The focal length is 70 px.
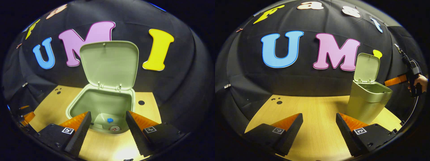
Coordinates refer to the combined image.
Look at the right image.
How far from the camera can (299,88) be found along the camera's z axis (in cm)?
57.7

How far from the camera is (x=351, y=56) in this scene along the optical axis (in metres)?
0.506

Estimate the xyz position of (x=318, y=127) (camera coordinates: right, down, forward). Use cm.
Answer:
(-2.0, 30.7, 33.1)

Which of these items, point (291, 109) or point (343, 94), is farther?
point (343, 94)

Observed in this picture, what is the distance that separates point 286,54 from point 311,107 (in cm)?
48.3

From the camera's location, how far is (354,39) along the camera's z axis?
45.4 centimetres

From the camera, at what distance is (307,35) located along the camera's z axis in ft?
1.250

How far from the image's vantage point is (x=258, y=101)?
47.9cm

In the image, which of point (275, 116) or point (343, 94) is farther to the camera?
point (343, 94)

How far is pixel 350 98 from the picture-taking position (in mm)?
416

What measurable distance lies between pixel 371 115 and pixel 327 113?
301 mm

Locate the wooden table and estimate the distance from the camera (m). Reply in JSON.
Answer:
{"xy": [314, 107], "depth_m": 0.521}

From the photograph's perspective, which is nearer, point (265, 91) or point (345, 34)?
point (345, 34)

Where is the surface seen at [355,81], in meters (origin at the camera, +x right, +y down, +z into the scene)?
(0.210, 0.007, 0.415)

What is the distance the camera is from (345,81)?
61.1 cm

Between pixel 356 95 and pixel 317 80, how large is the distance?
325mm

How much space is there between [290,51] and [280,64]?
11.3cm

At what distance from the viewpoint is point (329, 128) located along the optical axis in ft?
1.078
